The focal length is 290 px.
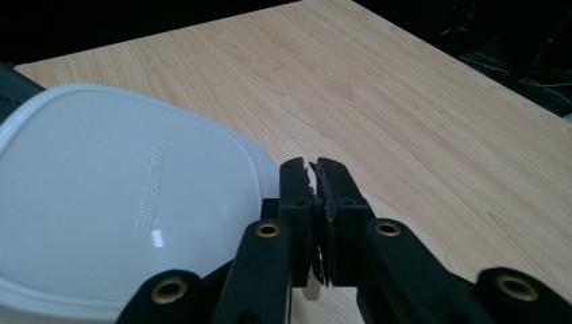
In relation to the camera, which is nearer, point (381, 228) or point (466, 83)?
point (381, 228)

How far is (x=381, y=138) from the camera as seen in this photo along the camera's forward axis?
11.47 inches

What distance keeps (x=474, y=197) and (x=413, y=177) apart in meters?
0.051

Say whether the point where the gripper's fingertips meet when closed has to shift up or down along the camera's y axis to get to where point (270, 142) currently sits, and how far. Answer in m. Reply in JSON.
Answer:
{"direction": "up", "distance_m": 0.028}

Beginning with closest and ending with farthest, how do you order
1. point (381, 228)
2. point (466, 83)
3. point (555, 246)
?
point (381, 228)
point (555, 246)
point (466, 83)

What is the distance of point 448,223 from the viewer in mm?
233

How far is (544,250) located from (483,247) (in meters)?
0.046

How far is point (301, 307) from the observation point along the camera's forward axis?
19.1cm

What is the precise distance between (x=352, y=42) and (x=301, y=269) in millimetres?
399

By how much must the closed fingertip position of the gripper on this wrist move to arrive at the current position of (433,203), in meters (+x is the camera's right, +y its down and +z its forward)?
(0.116, 0.026, 0.132)

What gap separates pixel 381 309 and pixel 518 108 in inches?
14.63

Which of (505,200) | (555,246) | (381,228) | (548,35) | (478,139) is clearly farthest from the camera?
(548,35)

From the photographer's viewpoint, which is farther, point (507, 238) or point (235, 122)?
point (235, 122)

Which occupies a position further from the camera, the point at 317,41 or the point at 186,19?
the point at 186,19

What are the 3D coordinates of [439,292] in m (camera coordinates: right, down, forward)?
(0.027, 0.023, 0.051)

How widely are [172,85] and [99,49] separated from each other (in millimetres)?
129

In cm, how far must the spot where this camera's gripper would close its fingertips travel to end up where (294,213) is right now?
3.5

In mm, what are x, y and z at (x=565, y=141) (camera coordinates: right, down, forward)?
(287, -22, 297)

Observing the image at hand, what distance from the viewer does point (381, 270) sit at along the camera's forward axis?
0.199 ft

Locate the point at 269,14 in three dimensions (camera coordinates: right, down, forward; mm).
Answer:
(-24, -232, 455)

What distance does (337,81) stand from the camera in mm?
350

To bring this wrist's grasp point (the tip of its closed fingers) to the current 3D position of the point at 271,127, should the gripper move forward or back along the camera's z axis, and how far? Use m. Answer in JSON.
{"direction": "forward", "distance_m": 0.184}

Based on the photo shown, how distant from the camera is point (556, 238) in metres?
0.227

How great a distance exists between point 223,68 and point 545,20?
5.167ft

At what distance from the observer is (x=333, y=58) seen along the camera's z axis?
1.256ft

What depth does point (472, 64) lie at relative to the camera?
1.540 meters

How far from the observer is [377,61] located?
0.382m
